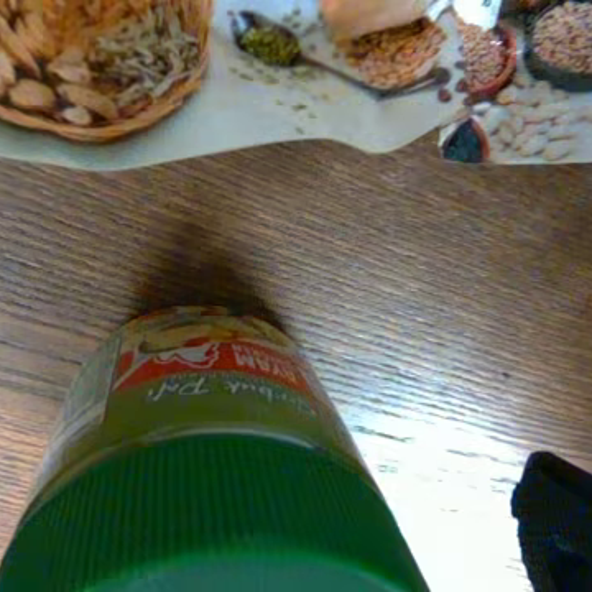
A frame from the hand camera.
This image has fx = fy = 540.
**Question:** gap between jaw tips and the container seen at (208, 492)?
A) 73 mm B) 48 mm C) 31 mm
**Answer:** C)

